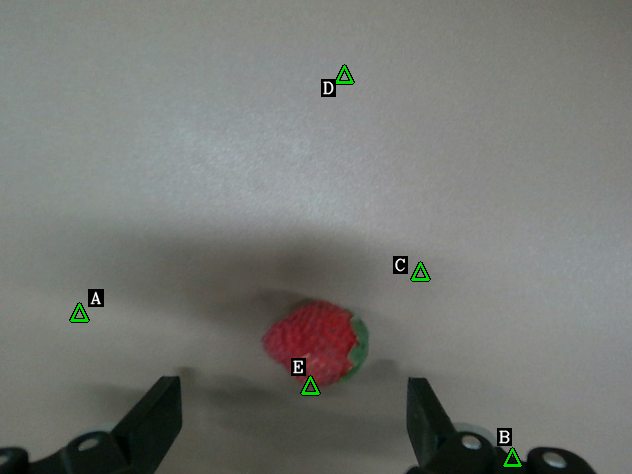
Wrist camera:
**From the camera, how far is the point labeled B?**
10.6 centimeters

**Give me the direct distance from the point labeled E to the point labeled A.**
9.1 centimeters

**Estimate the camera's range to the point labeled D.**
14.8 centimeters

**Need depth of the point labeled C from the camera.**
15.7 centimeters

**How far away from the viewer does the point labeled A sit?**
14.4 centimeters

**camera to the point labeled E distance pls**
13.9 centimeters

